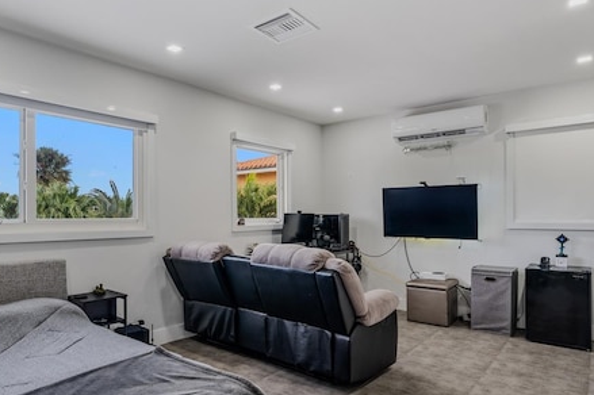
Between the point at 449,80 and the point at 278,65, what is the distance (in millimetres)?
1862

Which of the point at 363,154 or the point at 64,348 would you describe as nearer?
the point at 64,348

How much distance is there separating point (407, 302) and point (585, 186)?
2193 millimetres

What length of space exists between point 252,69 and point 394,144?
101 inches

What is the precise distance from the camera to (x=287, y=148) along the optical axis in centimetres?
558

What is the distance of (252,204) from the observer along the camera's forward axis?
208 inches

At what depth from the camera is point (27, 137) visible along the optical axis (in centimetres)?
303

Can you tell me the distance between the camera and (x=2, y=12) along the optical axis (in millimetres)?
2658

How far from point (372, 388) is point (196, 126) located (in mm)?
3083

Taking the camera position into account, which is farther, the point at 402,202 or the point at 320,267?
the point at 402,202

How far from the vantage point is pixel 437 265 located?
528 centimetres

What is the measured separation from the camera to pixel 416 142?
5.42 m

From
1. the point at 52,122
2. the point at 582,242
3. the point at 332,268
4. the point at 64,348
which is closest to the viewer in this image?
the point at 64,348

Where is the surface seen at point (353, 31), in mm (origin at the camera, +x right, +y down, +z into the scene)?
(415, -1251, 3176)

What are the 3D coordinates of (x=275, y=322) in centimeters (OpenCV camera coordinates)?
(-19, 102, 322)

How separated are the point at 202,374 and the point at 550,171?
442cm

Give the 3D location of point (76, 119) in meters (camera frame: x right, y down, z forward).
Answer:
(-1.93, -0.68, 3.38)

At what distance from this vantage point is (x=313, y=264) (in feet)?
9.14

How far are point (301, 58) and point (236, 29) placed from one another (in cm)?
79

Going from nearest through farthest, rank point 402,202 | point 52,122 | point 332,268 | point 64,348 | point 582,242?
point 64,348, point 332,268, point 52,122, point 582,242, point 402,202

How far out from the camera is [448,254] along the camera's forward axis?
5.21 meters

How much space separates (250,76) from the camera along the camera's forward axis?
160 inches
